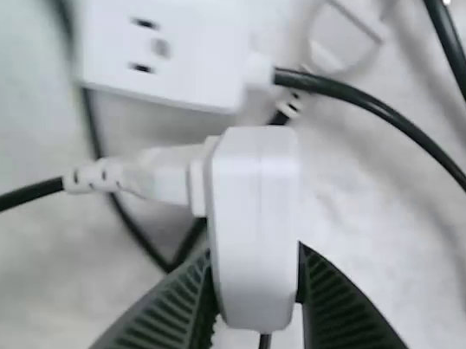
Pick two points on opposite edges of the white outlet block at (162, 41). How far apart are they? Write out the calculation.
True size ≈ 5.2 cm
Opposite edges: (77, 25), (248, 57)
Size in the image = √((248 − 77)² + (57 − 25)²) = 174 px
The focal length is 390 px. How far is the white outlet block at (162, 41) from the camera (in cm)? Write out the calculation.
Depth = focal length × true size ÷ size in the image = 390 × 5.2 ÷ 174 = 11.7 cm
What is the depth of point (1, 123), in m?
0.147
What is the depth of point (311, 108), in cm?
13.6
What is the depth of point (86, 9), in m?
0.116
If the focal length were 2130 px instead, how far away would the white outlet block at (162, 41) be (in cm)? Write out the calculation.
Depth = focal length × true size ÷ size in the image = 2130 × 5.2 ÷ 174 = 63.7 cm
